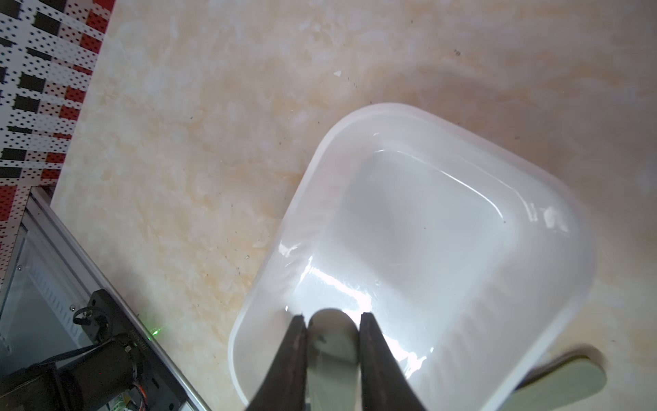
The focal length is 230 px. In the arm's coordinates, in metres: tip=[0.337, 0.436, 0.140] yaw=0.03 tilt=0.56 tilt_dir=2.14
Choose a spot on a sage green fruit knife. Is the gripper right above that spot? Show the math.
Sage green fruit knife: pixel (332, 343)
Where the gripper would land: (330, 334)
Offset right in the image ≈ 0.005 m
Offset up in the image ≈ 0.003 m
Image right, in the arm's axes = (cos(yaw), sin(yaw)) = (cos(0.03), sin(0.03)) = (1.000, 0.030)
Image up, in the arm's axes = (-sin(yaw), cos(yaw)) = (-0.030, 1.000)
Move = offset right · image right + offset up · image up = 0.005 · (1.000, 0.030) + 0.003 · (-0.030, 1.000) = (0.005, 0.003) m
Target = tip + move = (0.337, 0.436) + (0.005, 0.003) = (0.342, 0.439) m
Length of the move = √(0.005² + 0.003²) = 0.006 m
Lined up (within 0.02 m)? 0.006 < 0.02, so yes
